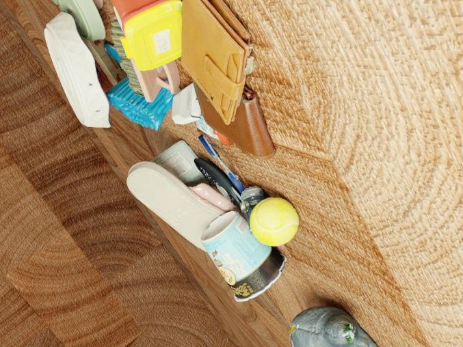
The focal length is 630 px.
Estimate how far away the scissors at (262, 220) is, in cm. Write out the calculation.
Opposite edges: (262, 188), (262, 242)
Real size across the line of sight ≈ 8.7 cm
Size in pixels = 242 - 188 = 54 px
Depth = focal length * real size / size in pixels = 630 * 8.7 / 54 = 101.5 cm
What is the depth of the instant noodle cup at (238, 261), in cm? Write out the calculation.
Opposite edges: (218, 216), (265, 291)
Real size across the line of sight ≈ 14.6 cm
Size in pixels = sqrt((265 - 218)^2 + (291 - 216)^2) = 89 px
Depth = focal length * real size / size in pixels = 630 * 14.6 / 89 = 103.3 cm
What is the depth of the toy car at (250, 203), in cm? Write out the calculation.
Opposite edges: (262, 188), (242, 212)
Real size across the line of sight ≈ 4.7 cm
Size in pixels = sqrt((262 - 242)^2 + (212 - 188)^2) = 31 px
Depth = focal length * real size / size in pixels = 630 * 4.7 / 31 = 95.5 cm
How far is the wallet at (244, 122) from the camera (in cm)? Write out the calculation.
Opposite edges: (194, 85), (274, 154)
Real size across the line of sight ≈ 12.6 cm
Size in pixels = sqrt((274 - 194)^2 + (154 - 85)^2) = 106 px
Depth = focal length * real size / size in pixels = 630 * 12.6 / 106 = 74.9 cm
